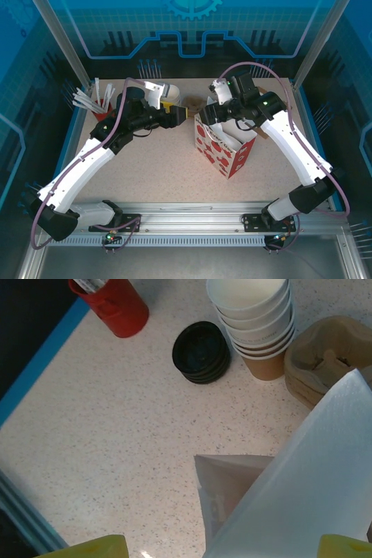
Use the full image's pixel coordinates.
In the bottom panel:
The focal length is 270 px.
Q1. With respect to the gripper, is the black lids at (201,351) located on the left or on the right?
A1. left

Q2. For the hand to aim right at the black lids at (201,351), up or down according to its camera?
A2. up

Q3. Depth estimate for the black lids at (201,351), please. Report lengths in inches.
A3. 17.1

